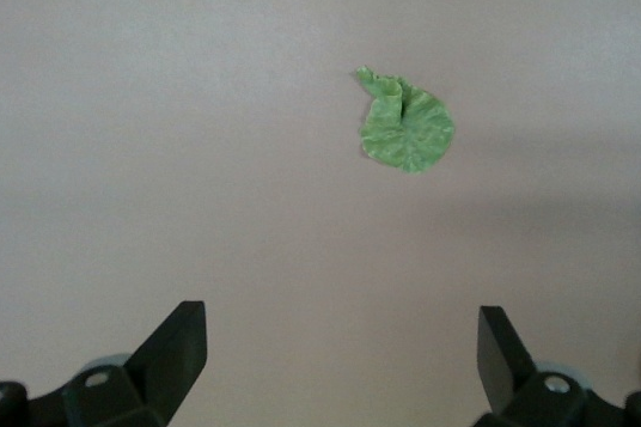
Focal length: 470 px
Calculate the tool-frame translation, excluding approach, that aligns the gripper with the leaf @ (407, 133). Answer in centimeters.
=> It's 5.4cm right and 5.0cm up.
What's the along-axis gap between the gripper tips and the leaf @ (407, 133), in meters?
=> Estimated 0.431m.
